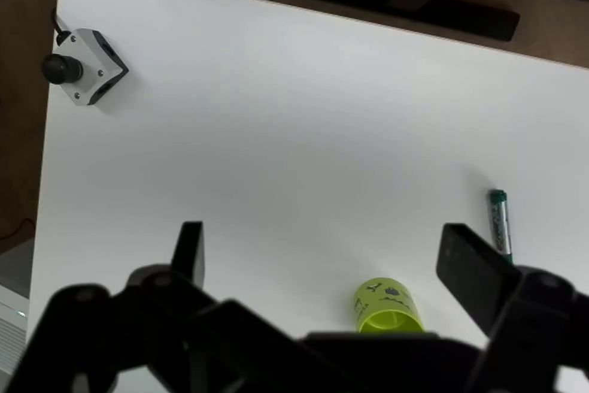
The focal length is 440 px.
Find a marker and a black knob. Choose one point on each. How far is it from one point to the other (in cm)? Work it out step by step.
Marker: pixel (498, 198), depth ≈ 57.0 cm
Black knob: pixel (62, 66), depth ≈ 56.7 cm
Gap across the image ≈ 58.9 cm
Depth gap = 57.0 - 56.7 = 0.3 cm
Straight-line distance = √(gap across the image² + depth gap²) = √(58.9² + 0.3²) = 58.9 cm
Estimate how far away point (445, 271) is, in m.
0.16
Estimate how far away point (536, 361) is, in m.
0.08
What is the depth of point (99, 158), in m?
0.69
